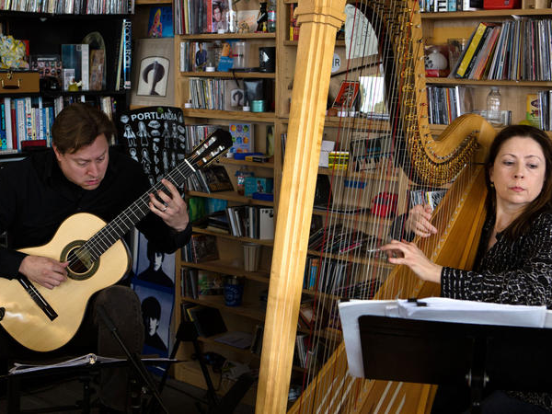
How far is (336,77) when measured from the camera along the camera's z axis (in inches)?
137

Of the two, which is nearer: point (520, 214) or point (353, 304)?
point (353, 304)

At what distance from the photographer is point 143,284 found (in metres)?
4.11

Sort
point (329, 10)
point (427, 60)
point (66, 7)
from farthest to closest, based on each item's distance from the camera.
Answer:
point (66, 7), point (427, 60), point (329, 10)

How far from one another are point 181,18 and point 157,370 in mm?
1983

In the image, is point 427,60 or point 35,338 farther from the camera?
point 427,60

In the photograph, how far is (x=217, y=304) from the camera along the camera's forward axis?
3.85 meters

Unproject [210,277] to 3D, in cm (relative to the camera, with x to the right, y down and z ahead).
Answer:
(-37, 40, 395)

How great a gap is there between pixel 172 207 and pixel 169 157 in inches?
41.8

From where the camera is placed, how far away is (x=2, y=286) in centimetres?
263

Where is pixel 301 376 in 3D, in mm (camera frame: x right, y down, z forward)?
(126, 843, 3476)

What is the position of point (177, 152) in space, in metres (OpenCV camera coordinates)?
(-0.51, -0.28, 3.60)

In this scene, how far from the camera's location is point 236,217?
372cm

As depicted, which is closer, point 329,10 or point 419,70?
point 329,10

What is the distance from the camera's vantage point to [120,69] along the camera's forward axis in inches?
158

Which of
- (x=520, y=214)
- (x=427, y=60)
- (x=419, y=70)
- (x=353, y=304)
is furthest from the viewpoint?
(x=427, y=60)

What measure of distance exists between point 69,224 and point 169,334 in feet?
4.86

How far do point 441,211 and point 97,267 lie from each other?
129 centimetres

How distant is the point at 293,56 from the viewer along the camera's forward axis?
352 centimetres

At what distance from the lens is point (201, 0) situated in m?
3.68

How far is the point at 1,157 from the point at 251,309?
5.02 ft

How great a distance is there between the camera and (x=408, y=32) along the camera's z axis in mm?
1657

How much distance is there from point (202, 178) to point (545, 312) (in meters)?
2.64
